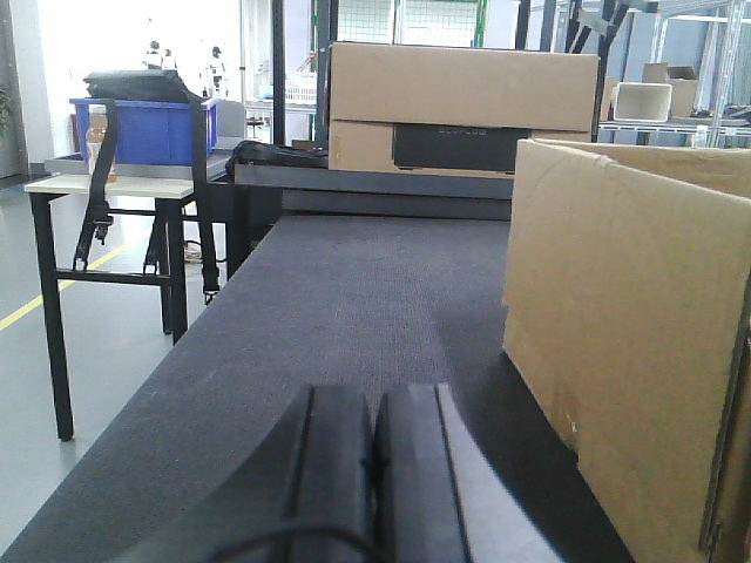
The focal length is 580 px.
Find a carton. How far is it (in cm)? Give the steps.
Location: (484, 96)
Edge pixels: (330, 105), (591, 118)
Size in the image = √((591 − 330)² + (118 − 105)²) = 261 px
Real size ≈ 50.9 cm
Depth = focal length × real size ÷ size in the image = 580 × 50.9 ÷ 261 = 113.1 cm
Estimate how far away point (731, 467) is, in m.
0.223
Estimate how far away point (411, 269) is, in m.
0.790
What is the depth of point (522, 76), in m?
1.108
